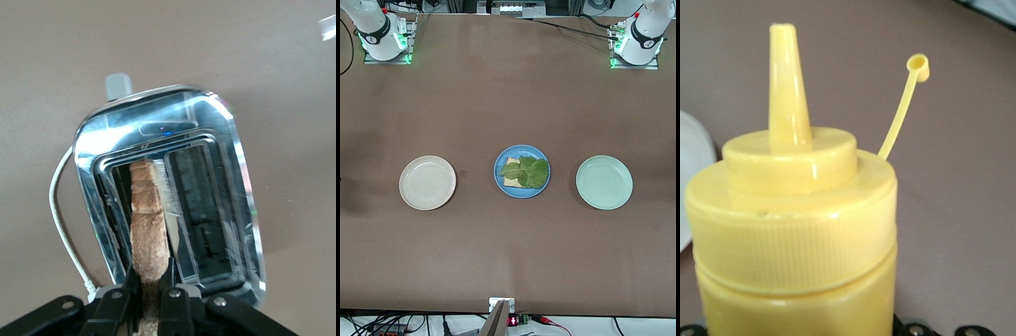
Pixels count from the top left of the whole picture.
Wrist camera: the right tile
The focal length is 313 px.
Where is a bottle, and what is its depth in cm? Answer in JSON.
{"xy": [794, 258], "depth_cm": 6.5}
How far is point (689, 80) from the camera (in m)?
0.40
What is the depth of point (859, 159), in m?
0.10
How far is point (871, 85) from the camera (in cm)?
35.3
